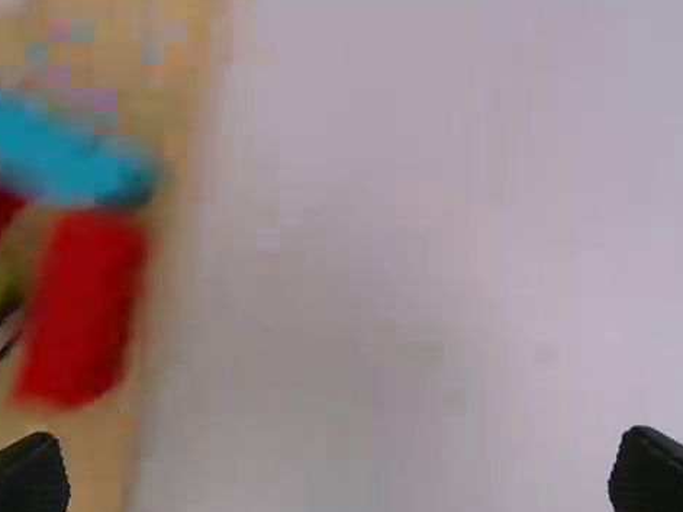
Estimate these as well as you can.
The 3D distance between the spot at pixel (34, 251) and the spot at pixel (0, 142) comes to 4.3 cm.
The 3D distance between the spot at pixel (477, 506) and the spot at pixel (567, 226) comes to 11.0 cm.
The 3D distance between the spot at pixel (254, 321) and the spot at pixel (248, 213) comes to 4.0 cm.
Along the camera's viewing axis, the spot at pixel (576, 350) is 21.1 cm out.
